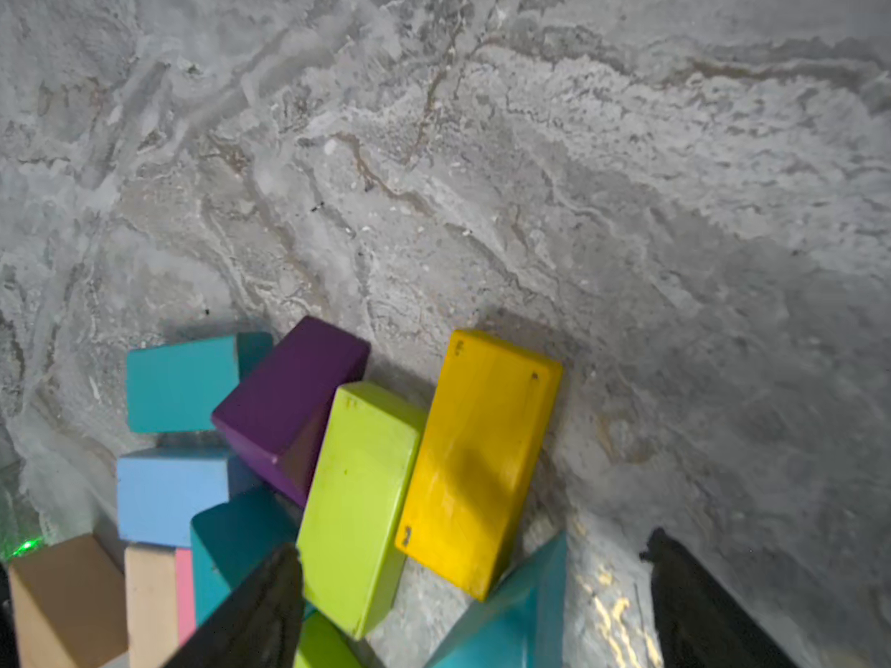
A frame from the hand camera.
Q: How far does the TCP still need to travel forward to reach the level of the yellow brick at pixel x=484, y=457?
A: 2.8 cm
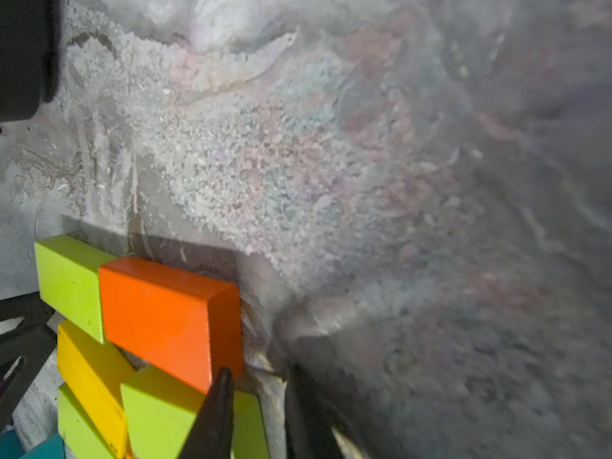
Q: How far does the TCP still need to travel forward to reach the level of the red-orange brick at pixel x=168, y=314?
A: 1.3 cm
